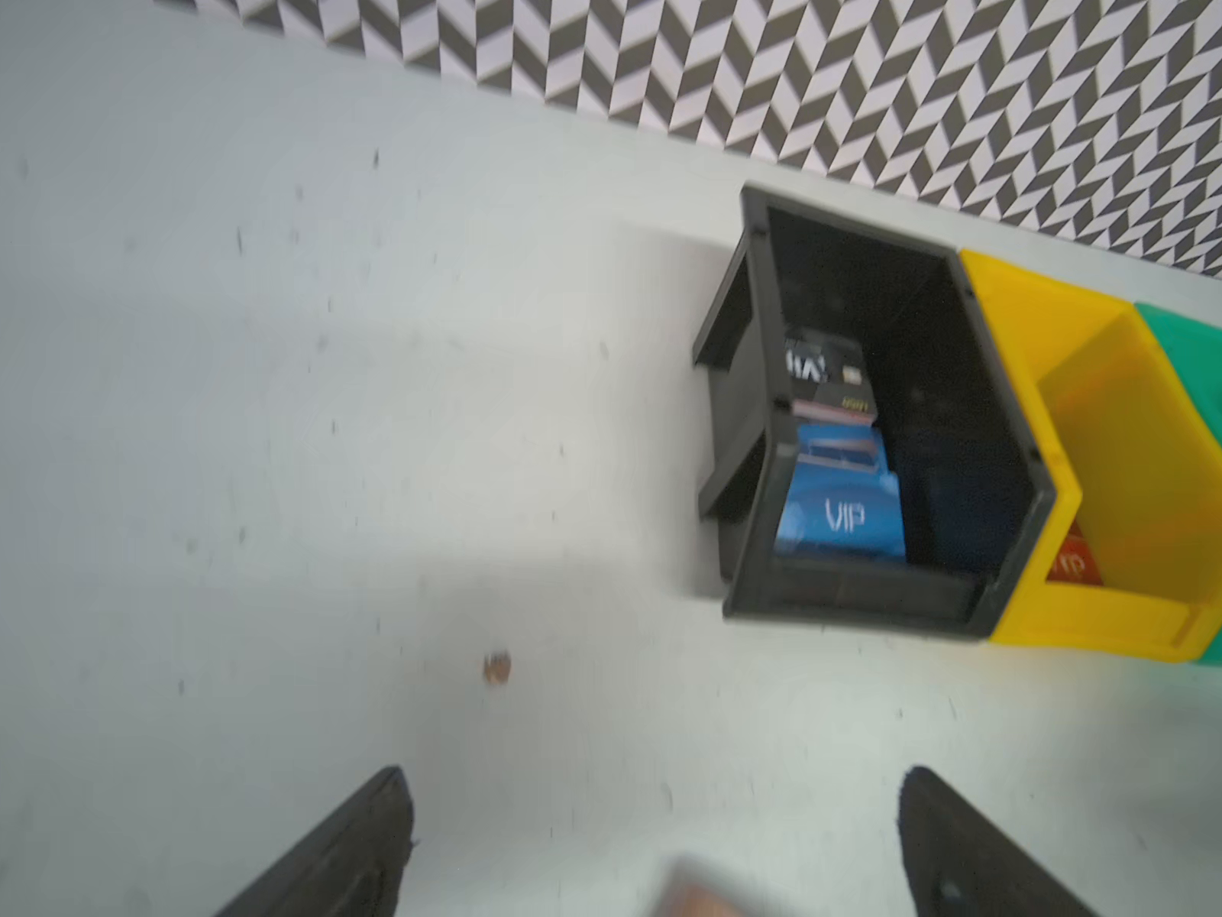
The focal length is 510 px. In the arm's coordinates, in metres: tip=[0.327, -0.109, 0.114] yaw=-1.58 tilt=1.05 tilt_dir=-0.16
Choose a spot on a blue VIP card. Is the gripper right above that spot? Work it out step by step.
Blue VIP card: pixel (844, 507)
Where the gripper would land: (550, 805)
Gap right in the image: about 0.124 m
Gap up in the image: about 0.113 m
Image right, in the arm's axes = (cos(yaw), sin(yaw)) = (cos(-1.58), sin(-1.58)) = (-0.009, -1.000)
Image up, in the arm's axes = (-sin(yaw), cos(yaw)) = (1.000, -0.009)
Move = gap right * image right + gap up * image up = 0.124 * (-0.009, -1.000) + 0.113 * (1.000, -0.009) = (0.112, -0.125) m
Target = tip + move = (0.327, -0.109) + (0.112, -0.125) = (0.439, -0.234) m
Distance to move = sqrt(0.112^2 + (-0.125)^2) = 0.168 m
Lined up (within 0.02 m)? 0.168 >= 0.02, so no
